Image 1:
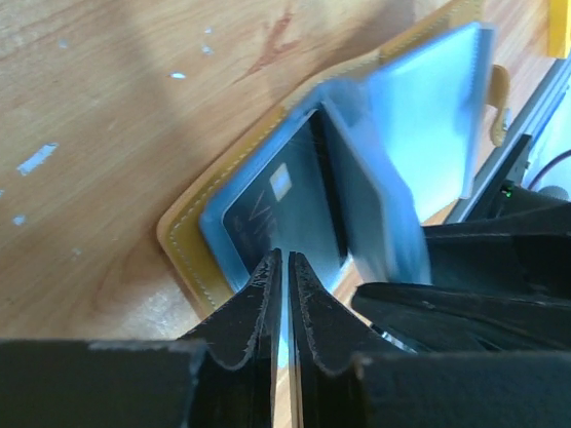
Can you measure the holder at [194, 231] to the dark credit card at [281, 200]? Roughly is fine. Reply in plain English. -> They're about 0.03 meters apart.
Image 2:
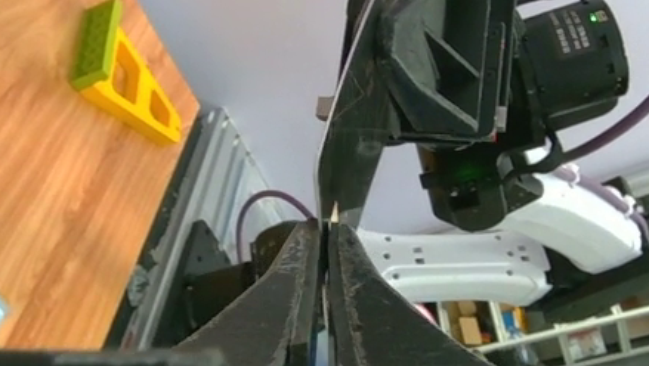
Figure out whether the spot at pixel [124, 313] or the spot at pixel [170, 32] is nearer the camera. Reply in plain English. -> The spot at pixel [124, 313] is closer to the camera.
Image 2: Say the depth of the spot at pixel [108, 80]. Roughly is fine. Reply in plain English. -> 0.54 meters from the camera.
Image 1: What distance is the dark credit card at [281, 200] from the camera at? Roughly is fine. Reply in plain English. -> I'd say 0.15 meters.
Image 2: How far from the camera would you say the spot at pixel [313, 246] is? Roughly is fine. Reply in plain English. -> It's roughly 0.12 meters from the lens.
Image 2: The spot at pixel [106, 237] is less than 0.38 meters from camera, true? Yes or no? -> no
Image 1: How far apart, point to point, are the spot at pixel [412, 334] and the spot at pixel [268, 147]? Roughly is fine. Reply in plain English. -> Estimated: 0.07 meters.
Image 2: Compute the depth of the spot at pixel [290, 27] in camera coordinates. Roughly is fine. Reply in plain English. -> About 0.74 meters.
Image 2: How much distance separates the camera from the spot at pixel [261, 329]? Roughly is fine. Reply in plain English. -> Its depth is about 0.09 meters.
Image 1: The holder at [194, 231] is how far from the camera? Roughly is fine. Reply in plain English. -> I'd estimate 0.13 meters.
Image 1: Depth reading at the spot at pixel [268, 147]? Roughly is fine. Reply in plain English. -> 0.14 meters from the camera.
